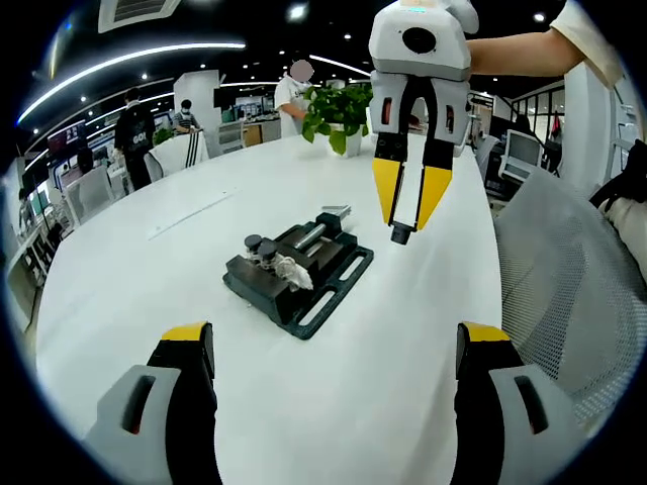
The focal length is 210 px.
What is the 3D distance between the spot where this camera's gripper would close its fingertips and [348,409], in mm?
76

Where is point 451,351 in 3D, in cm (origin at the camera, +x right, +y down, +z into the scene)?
(11.3, 10.9, 15.8)

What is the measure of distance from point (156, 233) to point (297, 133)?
1.488 m

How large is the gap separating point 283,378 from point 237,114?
4.435 m

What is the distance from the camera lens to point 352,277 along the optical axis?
0.800 feet

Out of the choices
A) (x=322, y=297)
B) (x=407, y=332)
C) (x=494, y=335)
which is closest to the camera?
(x=494, y=335)

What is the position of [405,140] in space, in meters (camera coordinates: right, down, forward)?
(0.057, -0.073, 0.147)

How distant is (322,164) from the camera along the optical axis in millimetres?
693

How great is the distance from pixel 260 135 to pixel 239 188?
181.74 inches

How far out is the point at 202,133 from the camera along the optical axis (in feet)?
3.039

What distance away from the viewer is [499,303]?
0.195 meters

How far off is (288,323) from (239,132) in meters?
3.328

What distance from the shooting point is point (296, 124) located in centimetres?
152.9

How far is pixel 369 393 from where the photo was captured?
13.5 cm

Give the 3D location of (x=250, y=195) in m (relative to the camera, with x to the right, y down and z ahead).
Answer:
(-0.194, -0.095, 0.477)

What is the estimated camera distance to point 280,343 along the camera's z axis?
17.7 centimetres

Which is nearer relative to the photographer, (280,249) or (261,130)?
(280,249)

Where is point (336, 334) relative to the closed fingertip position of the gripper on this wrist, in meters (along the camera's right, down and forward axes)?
(0.000, 0.035, 0.070)

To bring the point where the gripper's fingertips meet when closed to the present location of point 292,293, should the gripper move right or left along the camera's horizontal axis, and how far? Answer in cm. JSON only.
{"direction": "left", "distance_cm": 4.0}

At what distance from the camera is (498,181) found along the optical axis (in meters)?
2.118

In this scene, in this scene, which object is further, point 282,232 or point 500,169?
point 500,169

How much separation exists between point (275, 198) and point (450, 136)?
0.388m

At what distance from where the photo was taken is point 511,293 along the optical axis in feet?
0.697

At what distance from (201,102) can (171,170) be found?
15.043 feet

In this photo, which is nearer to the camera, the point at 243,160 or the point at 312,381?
the point at 312,381

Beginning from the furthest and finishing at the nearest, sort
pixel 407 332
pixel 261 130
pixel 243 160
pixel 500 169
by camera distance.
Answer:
pixel 261 130
pixel 500 169
pixel 243 160
pixel 407 332

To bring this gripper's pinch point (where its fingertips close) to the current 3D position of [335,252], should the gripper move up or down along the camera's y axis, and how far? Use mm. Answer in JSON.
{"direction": "up", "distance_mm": 39}
